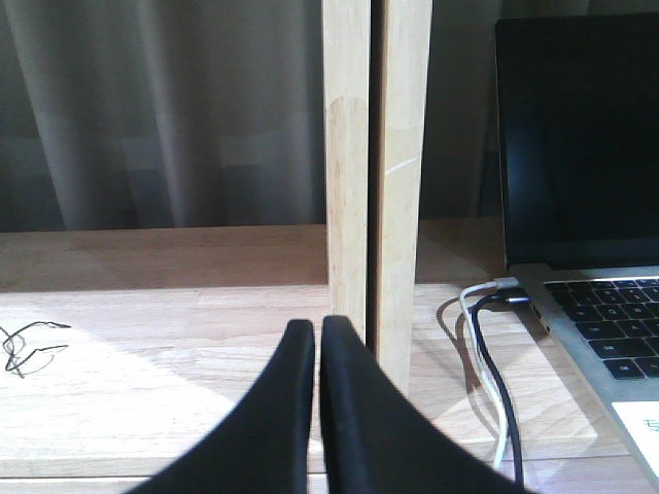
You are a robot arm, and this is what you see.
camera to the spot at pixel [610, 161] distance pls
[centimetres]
44.8
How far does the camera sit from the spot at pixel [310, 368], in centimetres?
9.3
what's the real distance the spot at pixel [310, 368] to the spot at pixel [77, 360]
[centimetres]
32.7
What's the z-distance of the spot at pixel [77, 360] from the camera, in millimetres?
365
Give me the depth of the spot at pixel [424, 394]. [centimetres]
33.0
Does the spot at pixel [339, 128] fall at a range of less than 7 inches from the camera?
no
